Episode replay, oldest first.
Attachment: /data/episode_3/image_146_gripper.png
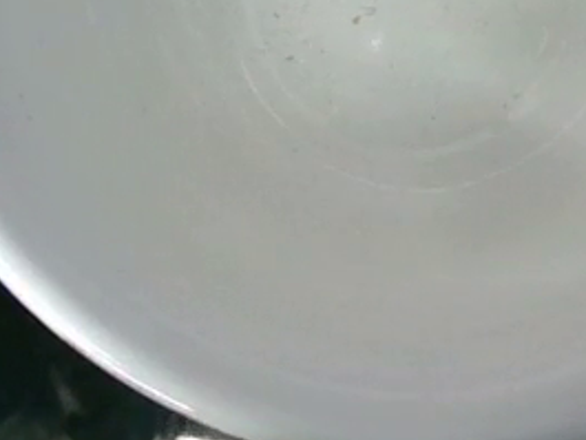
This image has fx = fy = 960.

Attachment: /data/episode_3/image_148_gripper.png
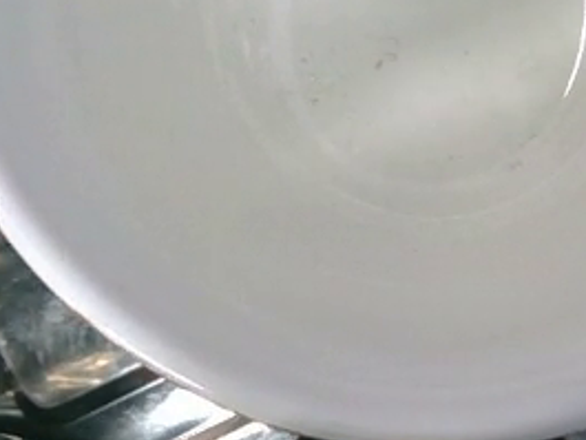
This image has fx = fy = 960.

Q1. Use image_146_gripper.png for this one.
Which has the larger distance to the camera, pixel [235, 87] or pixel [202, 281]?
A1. Pixel [235, 87].

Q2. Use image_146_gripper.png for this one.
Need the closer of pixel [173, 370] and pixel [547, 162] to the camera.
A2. Pixel [173, 370].

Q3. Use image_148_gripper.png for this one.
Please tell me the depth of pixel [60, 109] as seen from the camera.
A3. 11.4 centimetres.

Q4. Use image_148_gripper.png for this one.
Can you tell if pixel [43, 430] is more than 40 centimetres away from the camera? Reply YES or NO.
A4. NO.

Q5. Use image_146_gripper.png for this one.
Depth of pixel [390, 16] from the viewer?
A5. 16.7 centimetres.

